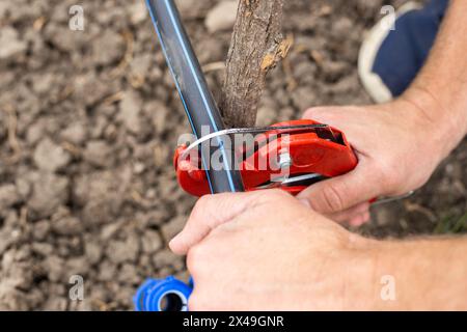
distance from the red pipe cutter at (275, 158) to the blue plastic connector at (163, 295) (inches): 5.7
